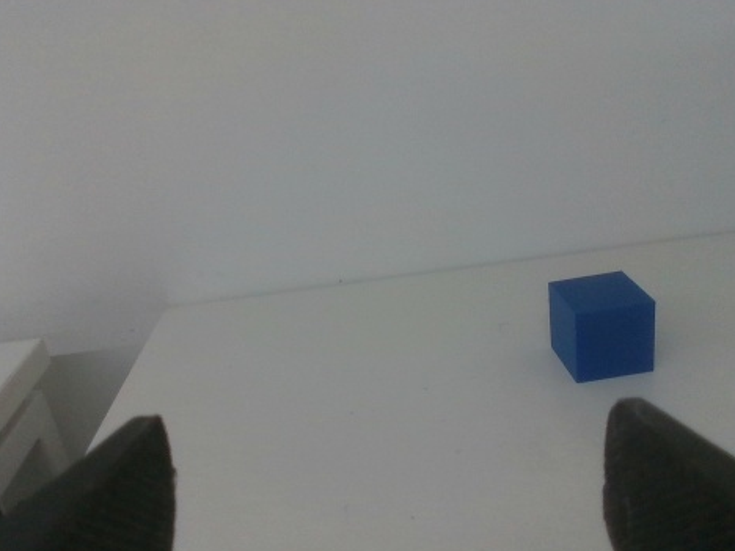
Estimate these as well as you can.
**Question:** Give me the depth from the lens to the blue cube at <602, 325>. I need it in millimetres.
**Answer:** Around 423 millimetres.

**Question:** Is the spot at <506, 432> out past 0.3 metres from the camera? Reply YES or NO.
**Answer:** YES.

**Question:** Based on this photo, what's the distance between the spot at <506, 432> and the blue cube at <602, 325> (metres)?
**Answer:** Around 0.086 metres.

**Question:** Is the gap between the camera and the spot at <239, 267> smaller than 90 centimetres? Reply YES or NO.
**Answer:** YES.

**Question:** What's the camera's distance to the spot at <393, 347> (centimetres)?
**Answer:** Around 51.3 centimetres.

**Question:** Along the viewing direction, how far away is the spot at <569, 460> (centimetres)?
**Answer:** Around 37.6 centimetres.

